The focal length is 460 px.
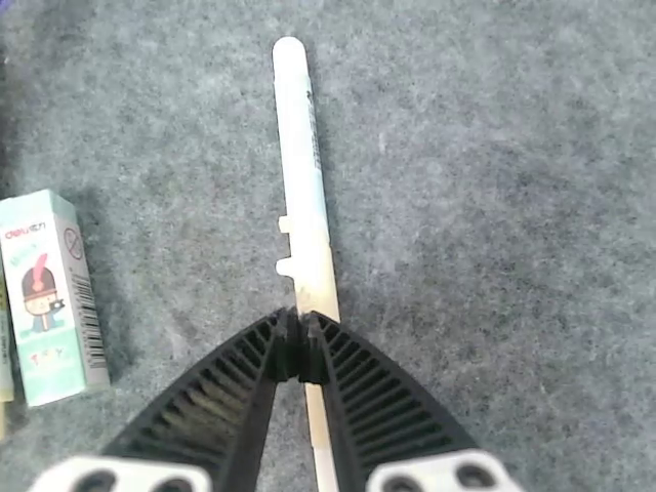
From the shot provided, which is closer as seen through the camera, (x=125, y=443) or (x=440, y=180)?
(x=125, y=443)

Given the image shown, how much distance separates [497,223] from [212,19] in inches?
5.08

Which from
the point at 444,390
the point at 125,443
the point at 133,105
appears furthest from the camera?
the point at 133,105

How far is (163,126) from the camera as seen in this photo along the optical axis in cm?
16.2

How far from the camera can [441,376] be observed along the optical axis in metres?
0.144

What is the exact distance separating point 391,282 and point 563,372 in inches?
2.37

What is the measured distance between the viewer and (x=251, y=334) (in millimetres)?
117

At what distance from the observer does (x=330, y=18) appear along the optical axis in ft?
0.580

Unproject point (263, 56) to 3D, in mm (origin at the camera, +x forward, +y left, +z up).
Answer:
(171, 27, 70)

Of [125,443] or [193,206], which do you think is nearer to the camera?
[125,443]

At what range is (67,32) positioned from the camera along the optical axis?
0.565 feet

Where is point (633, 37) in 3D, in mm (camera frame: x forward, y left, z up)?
(179, -115, 81)

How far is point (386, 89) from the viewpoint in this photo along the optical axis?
169mm

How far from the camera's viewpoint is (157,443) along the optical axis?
0.264 feet

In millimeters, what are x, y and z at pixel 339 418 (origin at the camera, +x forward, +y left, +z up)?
(89, 0, -33)

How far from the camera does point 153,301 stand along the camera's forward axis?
0.148 meters

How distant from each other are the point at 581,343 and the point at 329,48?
0.442 feet

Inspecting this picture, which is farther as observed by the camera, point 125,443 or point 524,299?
point 524,299

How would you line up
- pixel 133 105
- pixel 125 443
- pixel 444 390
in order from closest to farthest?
pixel 125 443 < pixel 444 390 < pixel 133 105

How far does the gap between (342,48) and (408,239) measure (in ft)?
0.253

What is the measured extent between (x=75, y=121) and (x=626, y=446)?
20.9cm

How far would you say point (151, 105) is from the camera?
164 mm

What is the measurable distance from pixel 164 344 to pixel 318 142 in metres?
0.084
